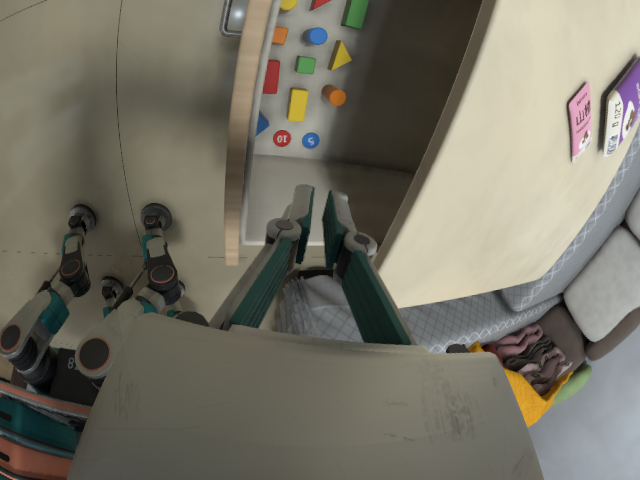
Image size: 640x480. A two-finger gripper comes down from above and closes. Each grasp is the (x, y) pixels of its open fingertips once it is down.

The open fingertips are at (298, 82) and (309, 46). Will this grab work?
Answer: No

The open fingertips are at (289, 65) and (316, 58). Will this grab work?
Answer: Yes

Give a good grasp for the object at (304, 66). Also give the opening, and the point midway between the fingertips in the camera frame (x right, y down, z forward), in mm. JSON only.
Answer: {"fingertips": [[289, 61], [318, 66]], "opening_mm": 52, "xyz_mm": [-28, -304, 384]}

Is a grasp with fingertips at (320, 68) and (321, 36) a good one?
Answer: No

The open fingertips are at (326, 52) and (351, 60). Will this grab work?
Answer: Yes

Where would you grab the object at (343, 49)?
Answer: [[328, 73], [340, 37]]

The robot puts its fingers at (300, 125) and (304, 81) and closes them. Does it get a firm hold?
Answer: Yes

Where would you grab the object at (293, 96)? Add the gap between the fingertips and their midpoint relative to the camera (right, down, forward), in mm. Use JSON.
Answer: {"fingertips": [[281, 101], [309, 104]], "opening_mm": 52, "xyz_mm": [-44, -248, 432]}

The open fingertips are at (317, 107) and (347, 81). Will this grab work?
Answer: Yes

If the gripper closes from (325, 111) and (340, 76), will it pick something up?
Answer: Yes

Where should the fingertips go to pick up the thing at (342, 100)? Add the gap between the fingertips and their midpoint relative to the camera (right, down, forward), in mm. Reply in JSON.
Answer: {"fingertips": [[324, 105], [341, 83]], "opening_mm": 51, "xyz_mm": [22, -256, 414]}

